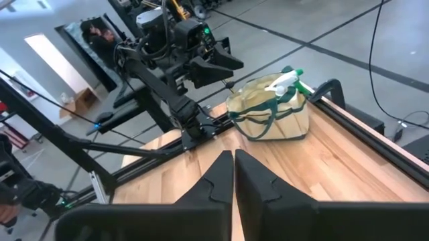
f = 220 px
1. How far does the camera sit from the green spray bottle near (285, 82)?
around 509 mm
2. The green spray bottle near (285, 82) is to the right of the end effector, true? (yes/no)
yes
